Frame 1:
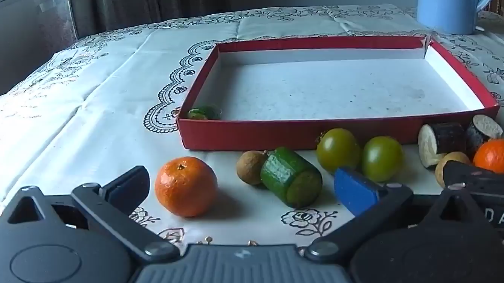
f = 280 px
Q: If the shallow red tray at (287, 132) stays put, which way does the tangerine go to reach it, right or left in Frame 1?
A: right
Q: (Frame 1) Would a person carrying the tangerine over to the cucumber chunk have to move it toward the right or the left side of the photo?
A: right
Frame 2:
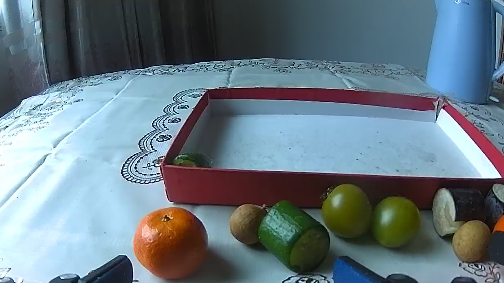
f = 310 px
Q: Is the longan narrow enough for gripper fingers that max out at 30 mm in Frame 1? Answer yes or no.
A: Yes.
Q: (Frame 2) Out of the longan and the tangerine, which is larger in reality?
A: tangerine
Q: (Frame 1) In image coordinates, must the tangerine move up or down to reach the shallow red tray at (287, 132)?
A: up
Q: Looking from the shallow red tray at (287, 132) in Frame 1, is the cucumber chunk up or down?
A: down
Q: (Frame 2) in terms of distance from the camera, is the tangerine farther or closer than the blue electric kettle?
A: closer
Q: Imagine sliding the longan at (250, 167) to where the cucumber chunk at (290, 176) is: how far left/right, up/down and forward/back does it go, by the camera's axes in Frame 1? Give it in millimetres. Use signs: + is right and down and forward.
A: +26, +1, -23
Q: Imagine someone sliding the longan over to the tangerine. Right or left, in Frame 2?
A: left
